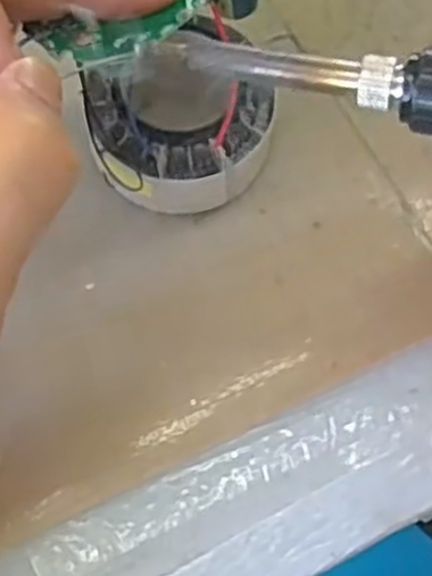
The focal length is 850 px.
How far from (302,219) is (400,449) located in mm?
88

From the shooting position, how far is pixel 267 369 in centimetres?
28.8

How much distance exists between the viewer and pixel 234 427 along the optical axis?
0.284 meters

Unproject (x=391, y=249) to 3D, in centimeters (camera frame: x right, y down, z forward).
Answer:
(6.3, -1.4, 30.1)

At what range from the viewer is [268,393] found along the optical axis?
0.286 meters

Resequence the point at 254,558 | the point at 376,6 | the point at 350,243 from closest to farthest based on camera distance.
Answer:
the point at 254,558, the point at 350,243, the point at 376,6

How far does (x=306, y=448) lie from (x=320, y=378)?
2.4 centimetres

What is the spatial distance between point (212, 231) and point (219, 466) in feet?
0.274

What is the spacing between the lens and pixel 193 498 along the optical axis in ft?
0.910

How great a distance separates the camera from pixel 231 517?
0.276 metres

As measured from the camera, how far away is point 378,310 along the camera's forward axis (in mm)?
293

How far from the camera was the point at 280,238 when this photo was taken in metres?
0.305

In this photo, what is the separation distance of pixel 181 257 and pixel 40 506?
9.6 cm

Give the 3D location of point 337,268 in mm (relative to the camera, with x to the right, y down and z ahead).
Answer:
(43, -7, 300)

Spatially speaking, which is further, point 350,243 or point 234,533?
point 350,243

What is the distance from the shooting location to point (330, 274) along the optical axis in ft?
0.982

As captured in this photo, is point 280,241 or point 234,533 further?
point 280,241

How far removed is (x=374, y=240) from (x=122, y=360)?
0.099 m

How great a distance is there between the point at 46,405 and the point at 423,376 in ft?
0.415

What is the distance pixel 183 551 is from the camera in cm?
27.2

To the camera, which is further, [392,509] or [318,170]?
[318,170]

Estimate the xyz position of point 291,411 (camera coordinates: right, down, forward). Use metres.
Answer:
(0.025, 0.041, 0.285)

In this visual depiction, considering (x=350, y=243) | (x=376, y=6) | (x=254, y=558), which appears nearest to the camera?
(x=254, y=558)
